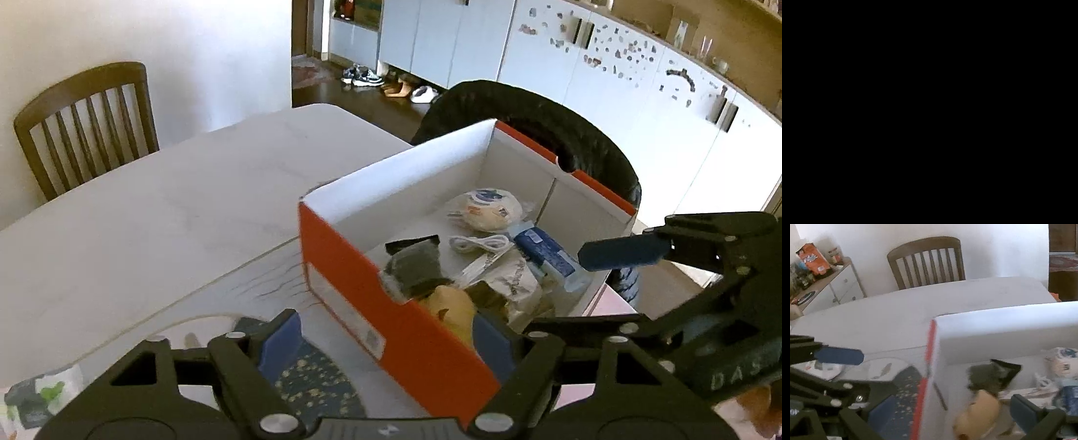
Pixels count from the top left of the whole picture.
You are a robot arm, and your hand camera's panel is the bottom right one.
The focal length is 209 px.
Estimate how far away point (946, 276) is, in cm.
126.6
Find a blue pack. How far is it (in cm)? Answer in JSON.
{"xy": [1076, 399], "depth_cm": 23.4}
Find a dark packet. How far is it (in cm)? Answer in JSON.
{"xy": [995, 374], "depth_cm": 31.3}
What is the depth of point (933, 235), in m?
1.111
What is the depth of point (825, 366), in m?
0.402
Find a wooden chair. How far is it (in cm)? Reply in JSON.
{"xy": [926, 262], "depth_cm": 122.1}
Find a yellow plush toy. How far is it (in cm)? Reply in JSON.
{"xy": [980, 416], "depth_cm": 25.6}
